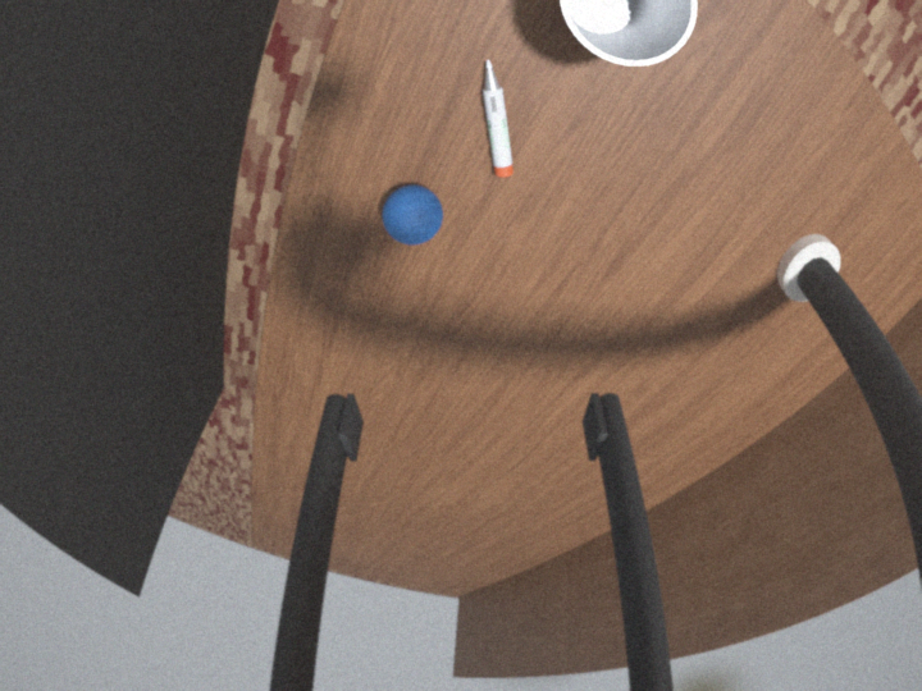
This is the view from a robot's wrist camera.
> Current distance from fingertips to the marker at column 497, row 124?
The straight-line distance between the gripper tips and the marker at column 497, row 124 is 0.291 metres.
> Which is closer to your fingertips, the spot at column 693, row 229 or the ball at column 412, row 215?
Between the spot at column 693, row 229 and the ball at column 412, row 215, the closer to the fingers is the ball at column 412, row 215.
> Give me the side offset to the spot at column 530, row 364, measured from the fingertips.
Measured sideways from the fingers, the position of the spot at column 530, row 364 is 0.083 metres to the right.
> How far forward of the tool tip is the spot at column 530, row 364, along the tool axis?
Depth-wise, along the approach, the spot at column 530, row 364 lies in front of the fingers by 0.300 metres.
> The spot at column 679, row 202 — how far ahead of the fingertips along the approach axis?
Along the gripper's pointing direction, the spot at column 679, row 202 lies ahead of the fingertips by 0.296 metres.
